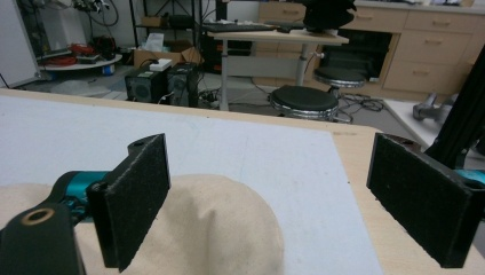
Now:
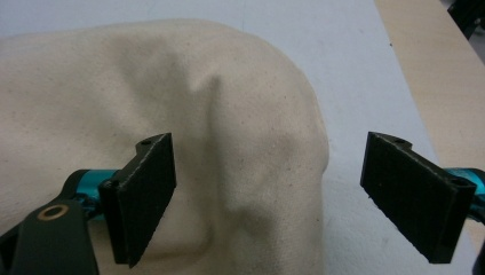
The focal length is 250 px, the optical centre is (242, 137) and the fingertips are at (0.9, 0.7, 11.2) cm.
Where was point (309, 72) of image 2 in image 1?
[283, 204]
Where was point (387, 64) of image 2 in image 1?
[344, 197]
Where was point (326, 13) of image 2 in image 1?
[301, 161]
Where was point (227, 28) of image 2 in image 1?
[224, 180]
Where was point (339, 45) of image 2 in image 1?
[308, 184]
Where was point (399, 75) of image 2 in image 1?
[354, 204]
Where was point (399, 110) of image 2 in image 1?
[353, 232]
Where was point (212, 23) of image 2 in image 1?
[216, 177]
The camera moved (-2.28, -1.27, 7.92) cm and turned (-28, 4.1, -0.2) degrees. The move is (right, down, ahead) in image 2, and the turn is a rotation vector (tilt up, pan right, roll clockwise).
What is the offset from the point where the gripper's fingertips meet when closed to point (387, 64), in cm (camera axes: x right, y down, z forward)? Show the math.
Match in image 1: (344, 197)
Lens distortion: small
Corrected for the turn = (344, 197) rotated by (28, -4.1, 0.2) degrees = (324, 73)
Shift in x = 324 - 387 = -63 px
Pixels from centre = 324 - 242 = 82 px
Depth = (focal length * move right - pixels from centre * move ahead) / shift = (250 * (-2.28) - 82 * 7.92) / (-63) = (-570 - 649.44) / (-63) = -1219.44 / (-63) = 19.4 cm
Right of the camera: about 11.4 cm
Down from the camera: about -5.7 cm
From the fingertips = (right, down, depth) - fingertips = (11.4, -5.7, 19.4) - (0.9, 0.7, 11.2) = (10.5, -6.4, 8.2) cm
Between the fingers? no
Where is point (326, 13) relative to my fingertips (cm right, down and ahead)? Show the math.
Match in image 1: (301, 161)
Lens distortion: small
Corrected for the turn = (301, 161) rotated by (28, -4.1, 0.2) degrees = (286, 34)
Shift in x = 286 - 326 = -40 px
Pixels from centre = 286 - 242 = 44 px
Depth = (focal length * move right - pixels from centre * move ahead) / shift = (250 * (-2.28) - 44 * 7.92) / (-40) = (-570 - 348.48) / (-40) = -918.48 / (-40) = 23.0 cm
Right of the camera: about 7.8 cm
Down from the camera: about -11.6 cm
From the fingertips = (right, down, depth) - fingertips = (7.8, -11.6, 23.0) - (0.9, 0.7, 11.2) = (6.9, -12.3, 11.8) cm
Between the fingers? no
